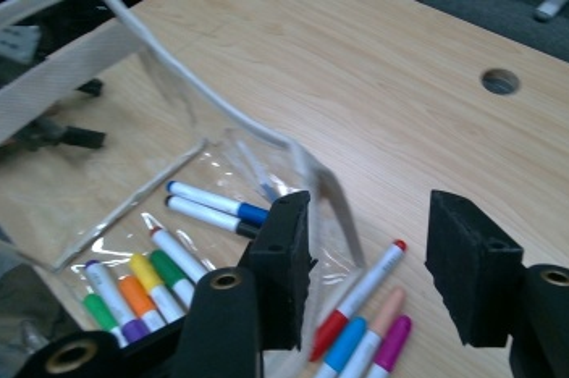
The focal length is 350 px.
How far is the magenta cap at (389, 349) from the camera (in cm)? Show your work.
Real size ≈ 4.5 cm
Edge pixels: (381, 367), (406, 317)
Apparent size = √((406 − 381)² + (367 − 317)²) = 56 px
Distance = focal length × real size / apparent size = 350 × 4.5 / 56 = 28.1 cm
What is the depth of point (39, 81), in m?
0.26
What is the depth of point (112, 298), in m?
0.31
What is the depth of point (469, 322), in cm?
7.6
